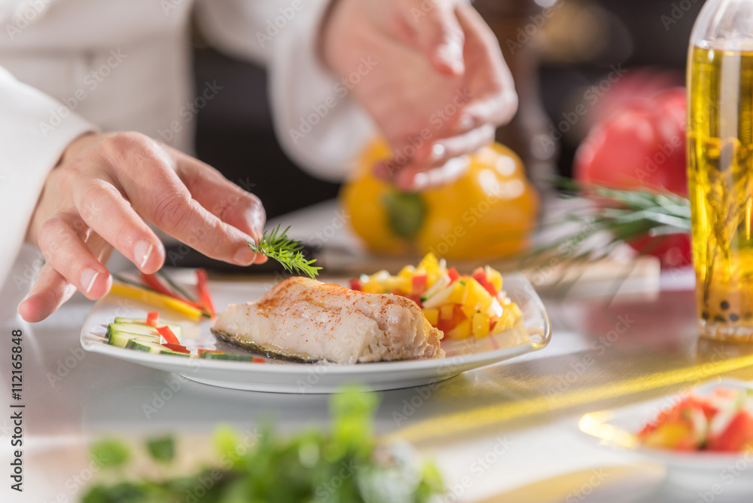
How much distance separates the camera from the cooked fish fillet at pixel <330, 324>? Measure in centimeters. Round it.
Answer:
about 58 cm
how far apart the cooked fish fillet at pixel <330, 324> and the white plate at pixel <315, 372>
Measure in centimeters. Round it.
Answer:
about 6 cm
When you look at this picture and think about how far things are from the camera, which would you say is nearer, the green dill sprig at pixel <285, 252> or the white plate at pixel <315, 372>?
Answer:
the white plate
How far is point <714, 262> to the green dill sprig at pixel <285, 252>? Measure in centimeters. Round it.
Answer:
about 24 cm
